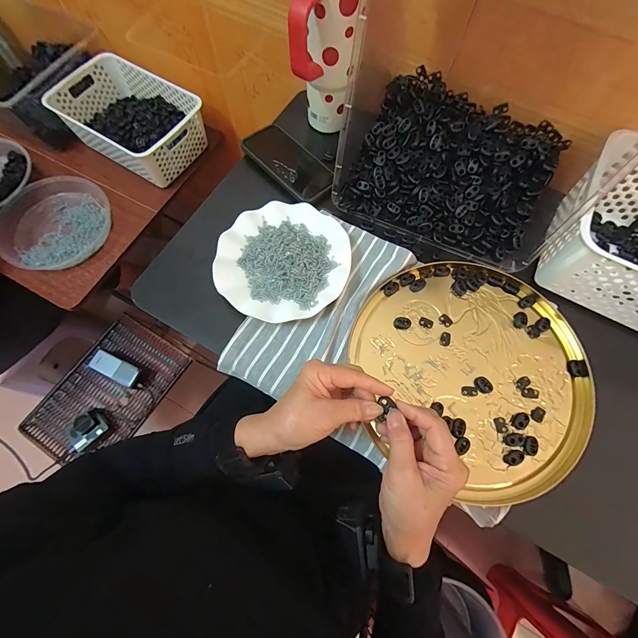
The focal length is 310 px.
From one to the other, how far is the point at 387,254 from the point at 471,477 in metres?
0.298

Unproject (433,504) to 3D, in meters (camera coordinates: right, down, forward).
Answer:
(0.097, 0.156, 0.262)

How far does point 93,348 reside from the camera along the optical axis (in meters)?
0.844

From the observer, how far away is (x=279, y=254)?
16.84 inches

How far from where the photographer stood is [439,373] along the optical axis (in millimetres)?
401

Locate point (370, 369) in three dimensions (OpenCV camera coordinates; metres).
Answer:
(0.066, 0.065, 0.402)

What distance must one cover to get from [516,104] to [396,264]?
0.270 meters

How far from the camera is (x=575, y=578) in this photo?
3.209 ft

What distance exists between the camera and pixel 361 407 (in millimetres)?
305

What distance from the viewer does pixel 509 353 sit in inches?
16.01

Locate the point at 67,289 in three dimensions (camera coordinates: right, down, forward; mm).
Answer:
(-556, -66, 687)

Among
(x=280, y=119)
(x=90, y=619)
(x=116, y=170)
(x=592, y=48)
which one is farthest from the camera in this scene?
(x=116, y=170)

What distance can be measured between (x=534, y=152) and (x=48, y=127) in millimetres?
1034

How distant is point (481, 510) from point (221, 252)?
45.0 cm

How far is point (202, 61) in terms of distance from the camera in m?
0.677

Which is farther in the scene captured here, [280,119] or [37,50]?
[37,50]

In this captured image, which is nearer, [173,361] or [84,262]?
[84,262]

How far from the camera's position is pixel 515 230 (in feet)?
1.481

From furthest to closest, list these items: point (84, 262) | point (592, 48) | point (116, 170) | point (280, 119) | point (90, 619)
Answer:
point (116, 170), point (84, 262), point (280, 119), point (592, 48), point (90, 619)

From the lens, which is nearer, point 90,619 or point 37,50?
point 90,619

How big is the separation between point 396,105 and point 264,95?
352 millimetres

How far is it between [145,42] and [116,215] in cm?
46.2

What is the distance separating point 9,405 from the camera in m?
0.883
